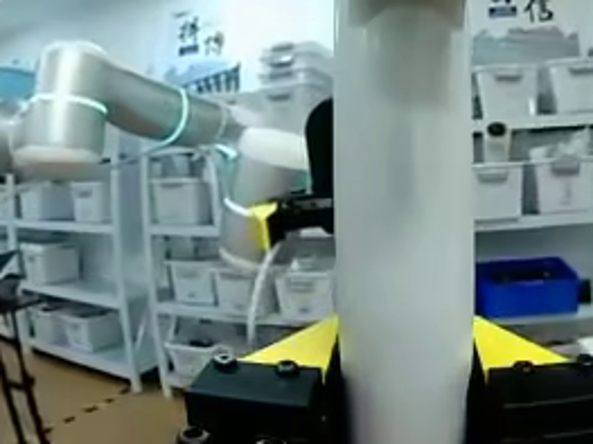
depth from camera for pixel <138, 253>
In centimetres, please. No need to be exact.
About 300 cm.
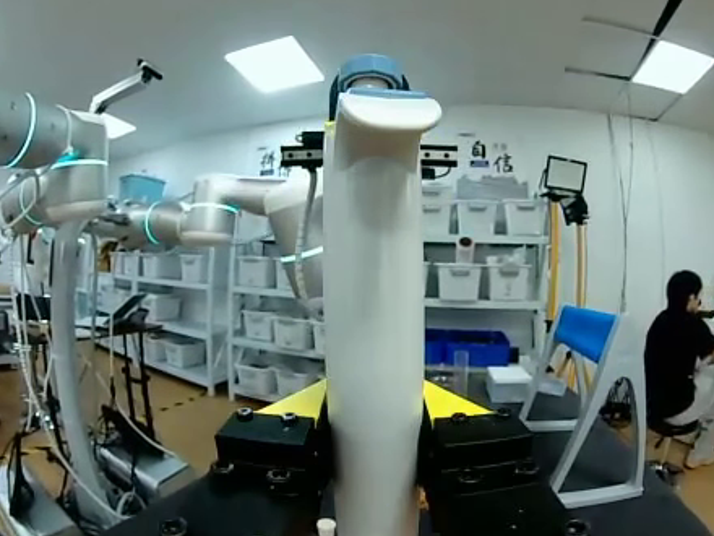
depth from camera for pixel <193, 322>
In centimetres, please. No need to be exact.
About 322 cm.
